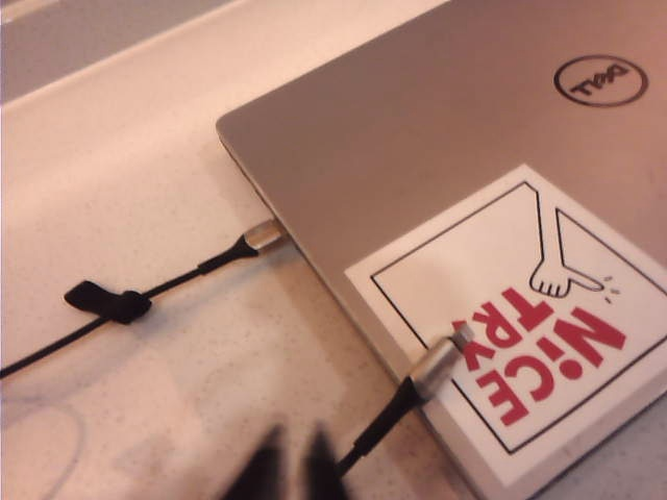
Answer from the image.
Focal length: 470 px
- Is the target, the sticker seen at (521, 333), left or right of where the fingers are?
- right
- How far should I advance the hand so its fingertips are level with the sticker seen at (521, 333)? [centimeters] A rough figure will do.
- ~6 cm
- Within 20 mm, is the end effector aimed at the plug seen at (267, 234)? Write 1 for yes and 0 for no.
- 0
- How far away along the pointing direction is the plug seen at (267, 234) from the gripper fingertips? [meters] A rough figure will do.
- ~0.13 m
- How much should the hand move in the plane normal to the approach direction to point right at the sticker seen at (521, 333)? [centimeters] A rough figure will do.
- 7 cm to the right and 2 cm down
